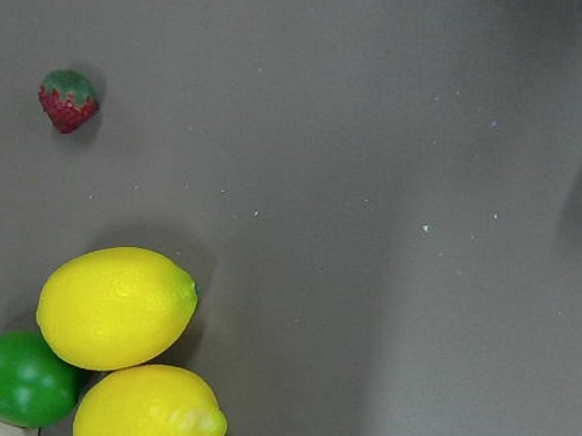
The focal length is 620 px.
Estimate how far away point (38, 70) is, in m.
0.392
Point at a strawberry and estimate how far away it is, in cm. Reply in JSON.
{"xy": [68, 95], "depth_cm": 35.8}
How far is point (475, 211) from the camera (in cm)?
33.9
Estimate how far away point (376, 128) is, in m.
0.349
